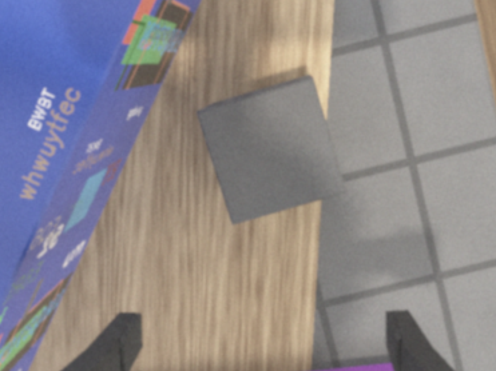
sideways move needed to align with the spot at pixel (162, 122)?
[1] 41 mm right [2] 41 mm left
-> [2]
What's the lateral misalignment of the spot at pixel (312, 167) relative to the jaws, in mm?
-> 14 mm right
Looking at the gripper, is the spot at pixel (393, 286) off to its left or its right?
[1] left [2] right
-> [2]
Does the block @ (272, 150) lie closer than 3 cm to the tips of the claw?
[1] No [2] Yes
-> [1]
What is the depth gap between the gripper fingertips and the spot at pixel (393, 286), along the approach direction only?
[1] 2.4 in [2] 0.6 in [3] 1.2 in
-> [1]
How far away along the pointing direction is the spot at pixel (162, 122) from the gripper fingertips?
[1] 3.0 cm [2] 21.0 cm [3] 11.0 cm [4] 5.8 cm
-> [4]
